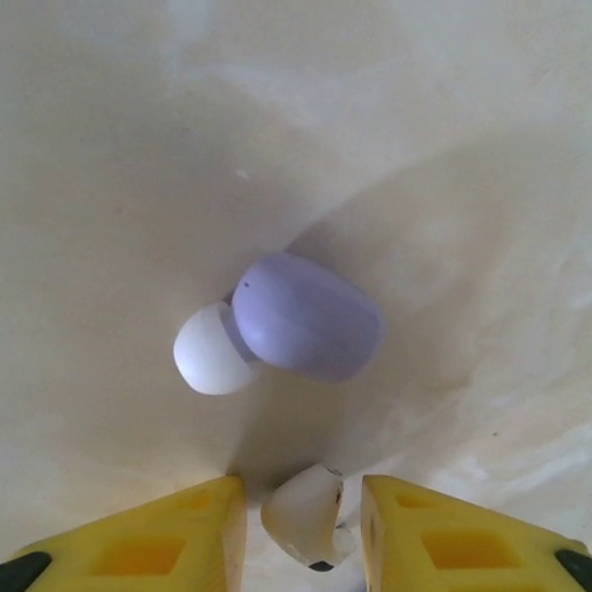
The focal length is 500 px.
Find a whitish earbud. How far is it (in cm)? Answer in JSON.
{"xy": [299, 515], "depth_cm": 8.7}
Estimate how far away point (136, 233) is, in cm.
6.1
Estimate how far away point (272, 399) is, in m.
0.08
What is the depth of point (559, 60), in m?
0.07
